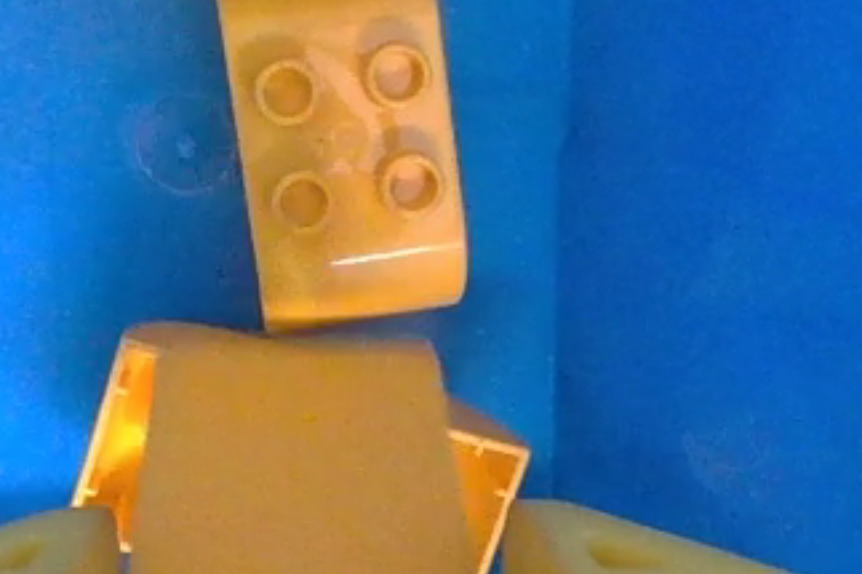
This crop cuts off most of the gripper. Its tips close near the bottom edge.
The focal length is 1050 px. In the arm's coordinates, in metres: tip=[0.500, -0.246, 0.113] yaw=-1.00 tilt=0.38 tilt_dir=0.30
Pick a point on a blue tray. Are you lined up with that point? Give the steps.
Blue tray: at (815, 62)
Where the gripper would land: (307, 563)
Offset right in the picture ~ 0.052 m
Offset up in the picture ~ 0.045 m
Picture right, in the arm's axes = (cos(yaw), sin(yaw)) = (cos(-1.00), sin(-1.00)) = (0.540, -0.841)
Picture up, in the arm's axes = (-sin(yaw), cos(yaw)) = (0.841, 0.540)
Move = offset right * picture right + offset up * picture up = 0.052 * (0.540, -0.841) + 0.045 * (0.841, 0.540) = (0.066, -0.019) m
New position = tip + move = (0.500, -0.246) + (0.066, -0.019) = (0.566, -0.265) m
Length of the move = sqrt(0.066**2 + (-0.019)**2) = 0.069 m
Lined up (within 0.02 m)? 0.069 >= 0.02, so no
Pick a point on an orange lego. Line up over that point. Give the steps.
Orange lego: at (297, 476)
Where the gripper would land: (307, 563)
Offset right in the picture ~ 0.000 m
Offset up in the picture ~ 0.004 m
Picture right, in the arm's axes = (cos(yaw), sin(yaw)) = (cos(-1.00), sin(-1.00)) = (0.540, -0.841)
Picture up, in the arm's axes = (-sin(yaw), cos(yaw)) = (0.841, 0.540)
Move = offset right * picture right + offset up * picture up = 0.000 * (0.540, -0.841) + 0.004 * (0.841, 0.540) = (0.003, 0.002) m
New position = tip + move = (0.500, -0.246) + (0.003, 0.002) = (0.503, -0.244) m
Length of the move = sqrt(0.003**2 + 0.002**2) = 0.004 m
Already lined up (within 0.02 m)? 0.004 < 0.02, so yes
